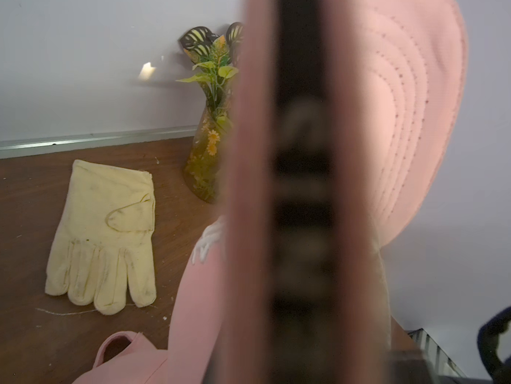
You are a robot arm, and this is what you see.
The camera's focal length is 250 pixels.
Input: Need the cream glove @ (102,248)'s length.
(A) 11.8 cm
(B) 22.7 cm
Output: B
